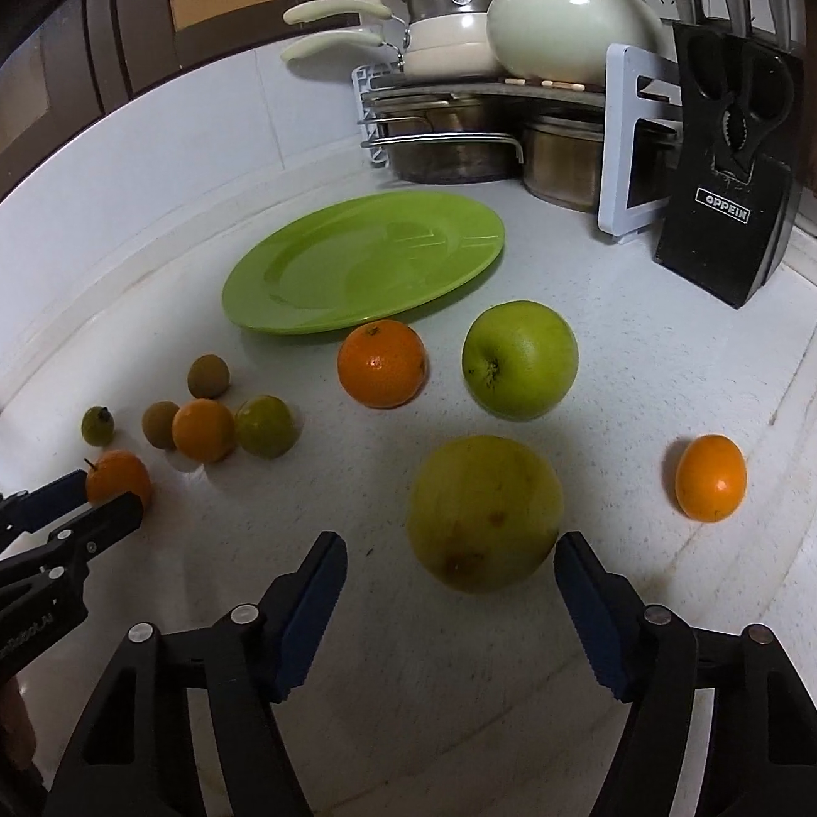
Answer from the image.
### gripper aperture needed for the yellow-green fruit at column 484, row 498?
44 mm.

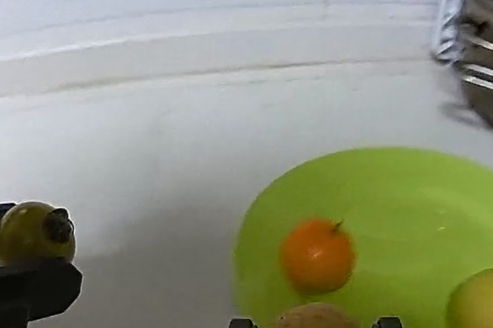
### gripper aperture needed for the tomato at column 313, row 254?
39 mm.

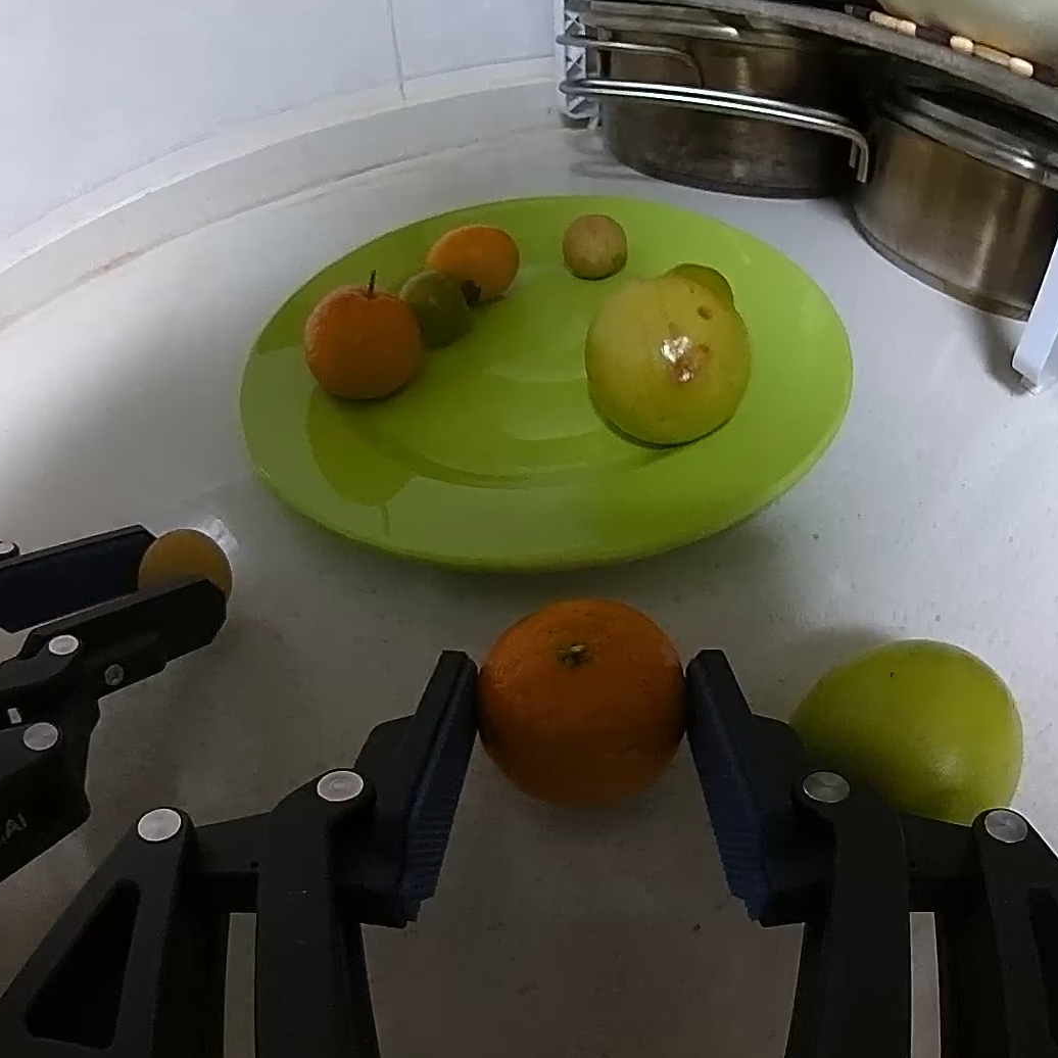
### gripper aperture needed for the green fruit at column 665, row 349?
46 mm.

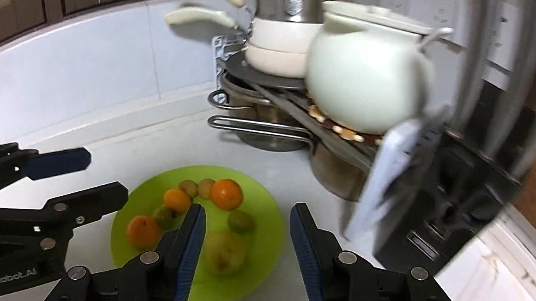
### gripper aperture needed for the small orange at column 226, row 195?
41 mm.

